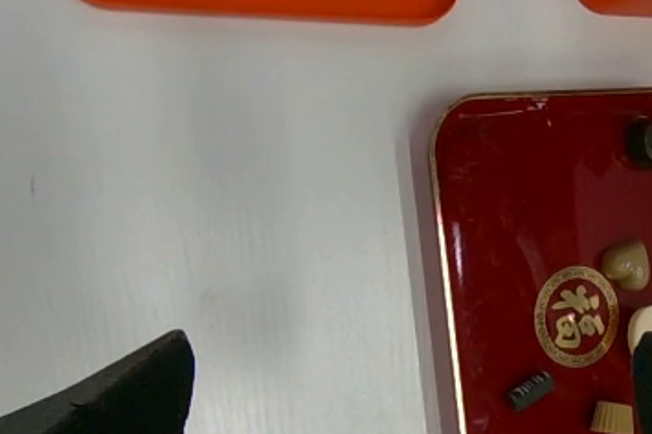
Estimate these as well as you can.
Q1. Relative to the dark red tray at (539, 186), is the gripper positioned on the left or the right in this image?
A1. left

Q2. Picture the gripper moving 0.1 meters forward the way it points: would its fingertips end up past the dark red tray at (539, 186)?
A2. no

